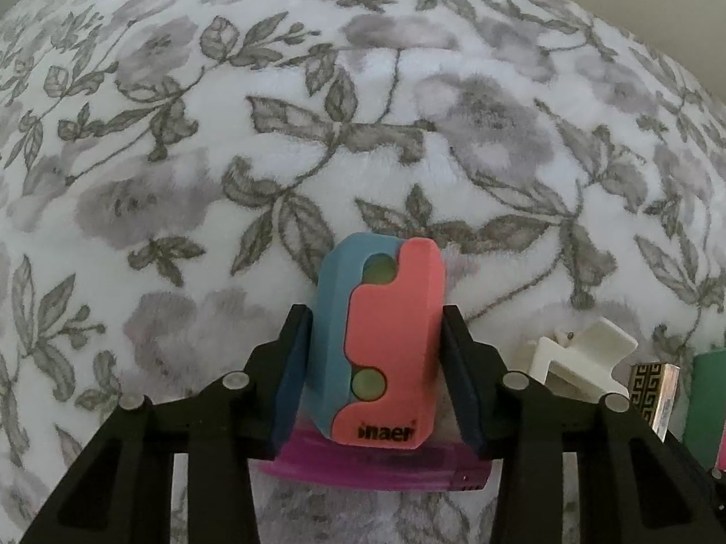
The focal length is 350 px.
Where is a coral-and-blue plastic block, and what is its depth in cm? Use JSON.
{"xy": [379, 345], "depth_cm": 10.2}
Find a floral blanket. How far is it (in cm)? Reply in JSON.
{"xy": [201, 175], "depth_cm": 14.5}
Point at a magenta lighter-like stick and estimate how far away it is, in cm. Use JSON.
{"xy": [373, 466], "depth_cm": 9.6}
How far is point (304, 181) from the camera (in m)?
0.146
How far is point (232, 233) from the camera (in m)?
0.136
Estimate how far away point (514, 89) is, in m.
0.175
